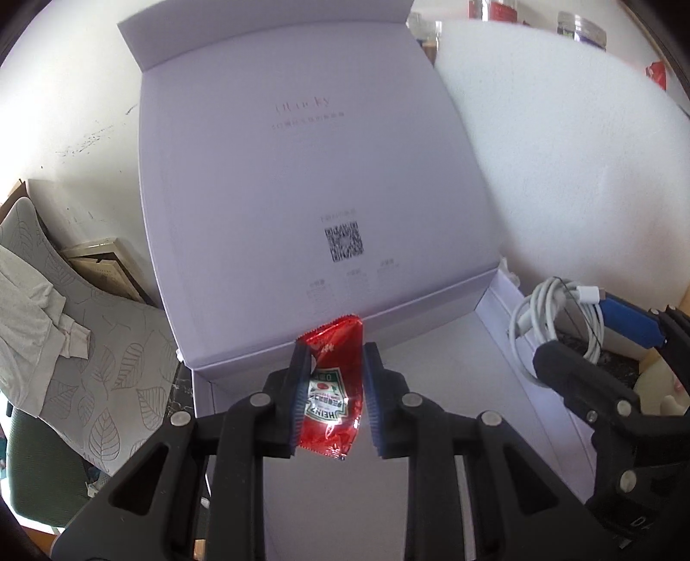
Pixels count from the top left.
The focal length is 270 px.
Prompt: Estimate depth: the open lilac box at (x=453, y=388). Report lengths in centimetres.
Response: Around 16.8 centimeters

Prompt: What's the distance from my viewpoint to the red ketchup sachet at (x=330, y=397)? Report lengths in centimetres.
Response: Around 11.1 centimeters

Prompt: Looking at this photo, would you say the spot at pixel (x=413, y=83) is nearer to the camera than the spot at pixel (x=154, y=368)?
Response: Yes

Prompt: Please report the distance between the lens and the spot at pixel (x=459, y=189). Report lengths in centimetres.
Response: Around 15.5 centimeters

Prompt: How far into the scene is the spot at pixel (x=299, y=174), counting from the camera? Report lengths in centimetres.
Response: Around 13.8 centimeters

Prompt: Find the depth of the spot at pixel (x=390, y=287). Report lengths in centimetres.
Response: Around 15.1 centimeters

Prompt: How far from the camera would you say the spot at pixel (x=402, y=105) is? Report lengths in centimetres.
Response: Around 14.6 centimeters

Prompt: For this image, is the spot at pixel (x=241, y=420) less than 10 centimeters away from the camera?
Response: Yes

